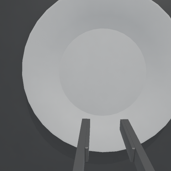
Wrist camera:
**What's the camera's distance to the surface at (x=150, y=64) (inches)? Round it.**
approximately 9 in

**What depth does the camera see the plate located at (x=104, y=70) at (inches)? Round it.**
approximately 9 in

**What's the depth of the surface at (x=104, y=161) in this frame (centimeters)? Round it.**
approximately 25 cm

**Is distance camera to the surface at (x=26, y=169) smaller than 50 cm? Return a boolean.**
true

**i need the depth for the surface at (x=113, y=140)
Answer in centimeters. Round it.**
approximately 22 cm

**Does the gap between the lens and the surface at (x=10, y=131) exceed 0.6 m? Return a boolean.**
false

